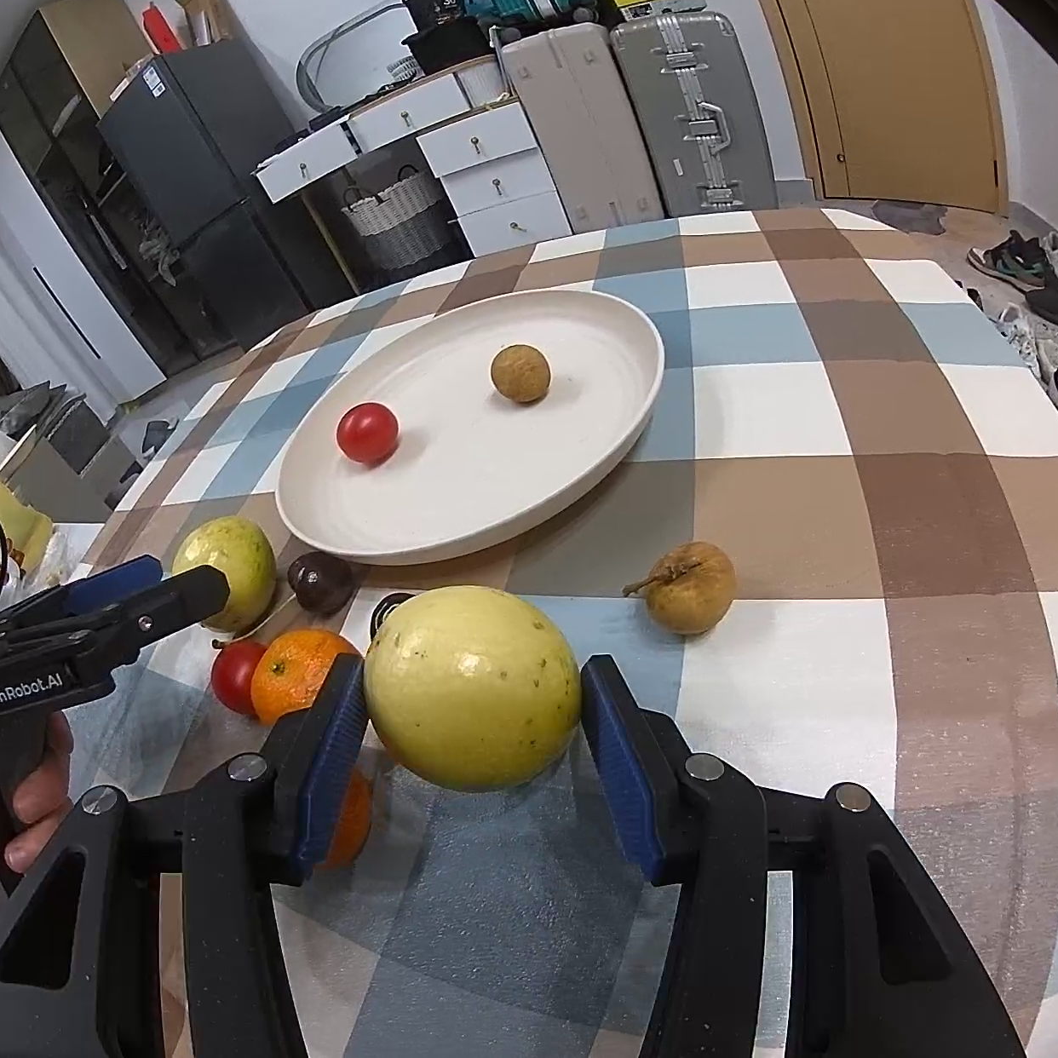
If the glossy red tomato seen at (366, 433) had been mistakenly moved to exactly where the wrinkled brown stemmed fruit seen at (692, 586) is, which way would it need to go back in the image, left or right?
Answer: left
Towing the wrinkled brown stemmed fruit seen at (692, 586) and the glossy red tomato seen at (366, 433) away from the lens together, is the wrinkled brown stemmed fruit seen at (692, 586) the trailing one?
Answer: yes
When the wrinkled brown stemmed fruit seen at (692, 586) is dragged toward the photo's centre, which side of it trails, left or right?
Answer: right
